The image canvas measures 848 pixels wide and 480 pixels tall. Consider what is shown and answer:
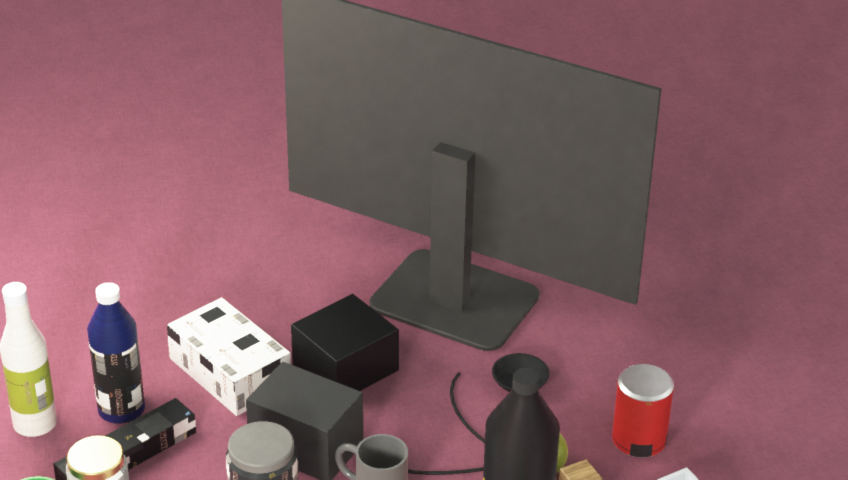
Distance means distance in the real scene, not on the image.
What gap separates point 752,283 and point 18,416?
110.8 centimetres

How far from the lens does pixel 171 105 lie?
3070mm

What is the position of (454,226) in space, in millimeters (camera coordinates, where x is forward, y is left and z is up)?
(2520, -44, 19)

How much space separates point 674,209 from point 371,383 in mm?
648

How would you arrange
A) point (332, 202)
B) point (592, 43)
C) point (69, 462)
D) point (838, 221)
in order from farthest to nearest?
point (592, 43), point (838, 221), point (332, 202), point (69, 462)

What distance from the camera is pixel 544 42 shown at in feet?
10.70

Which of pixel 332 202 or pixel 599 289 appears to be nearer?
pixel 599 289

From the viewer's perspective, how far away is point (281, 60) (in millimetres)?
3197

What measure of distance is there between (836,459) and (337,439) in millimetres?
676

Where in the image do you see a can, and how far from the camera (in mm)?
(642, 410), 2320 mm

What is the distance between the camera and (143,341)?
2.56 meters

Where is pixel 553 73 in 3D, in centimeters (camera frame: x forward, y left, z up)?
(232.6, -17.1, 22.0)

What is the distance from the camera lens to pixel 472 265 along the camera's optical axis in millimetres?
2697

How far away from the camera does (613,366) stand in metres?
2.53

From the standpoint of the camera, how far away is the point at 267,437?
220.5 cm

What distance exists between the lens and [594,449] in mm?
2388

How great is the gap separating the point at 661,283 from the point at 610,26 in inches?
30.90

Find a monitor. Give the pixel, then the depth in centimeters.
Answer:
(469, 161), 245.2 centimeters

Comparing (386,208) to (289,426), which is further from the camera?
(386,208)
